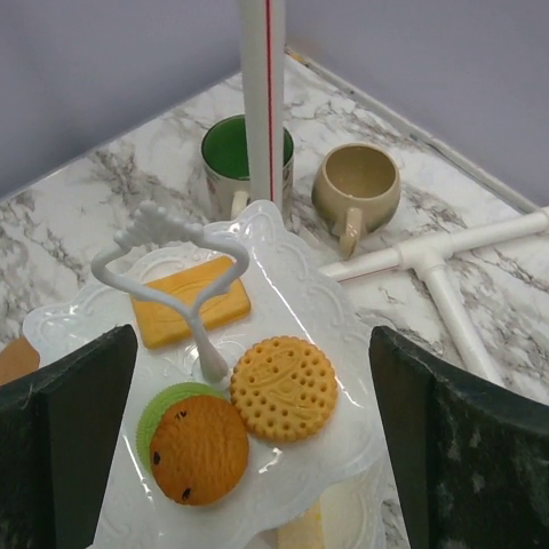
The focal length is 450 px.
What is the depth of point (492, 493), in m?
0.069
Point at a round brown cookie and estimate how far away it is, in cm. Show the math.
Pixel: (199, 445)
Opposite edges: (199, 396), (199, 504)
Size in pixels = 504 - 396 = 108 px
Physical size ≈ 4.3 cm
Depth = focal length * physical size / size in pixels = 450 * 4.3 / 108 = 17.9 cm
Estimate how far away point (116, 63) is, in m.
0.627
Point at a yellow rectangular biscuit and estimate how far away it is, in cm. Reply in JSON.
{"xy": [164, 326], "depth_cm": 22.2}
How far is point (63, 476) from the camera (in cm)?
10.0
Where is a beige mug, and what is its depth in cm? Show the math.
Pixel: (353, 199)
Opposite edges: (324, 218), (390, 158)
Size in pixels = sqrt((390 - 324)^2 + (218 - 158)^2) = 89 px
Physical size ≈ 10.3 cm
Depth = focal length * physical size / size in pixels = 450 * 10.3 / 89 = 52.1 cm
